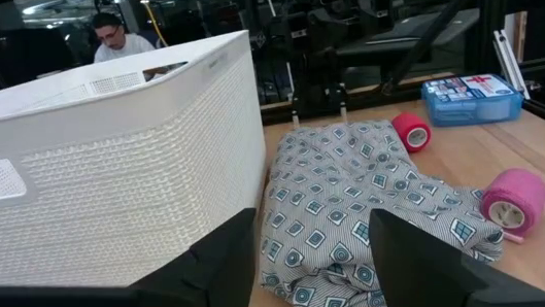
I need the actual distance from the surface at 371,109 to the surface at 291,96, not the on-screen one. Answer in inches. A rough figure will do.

About 8 in.

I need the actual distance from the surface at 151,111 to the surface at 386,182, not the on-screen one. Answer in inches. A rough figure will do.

About 10 in.

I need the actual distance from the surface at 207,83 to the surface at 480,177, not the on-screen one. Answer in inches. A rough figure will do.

About 14 in.

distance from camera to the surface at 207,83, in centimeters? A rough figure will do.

About 28 cm.

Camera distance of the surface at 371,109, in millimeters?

About 722 mm.

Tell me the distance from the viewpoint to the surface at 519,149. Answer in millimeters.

About 449 mm.

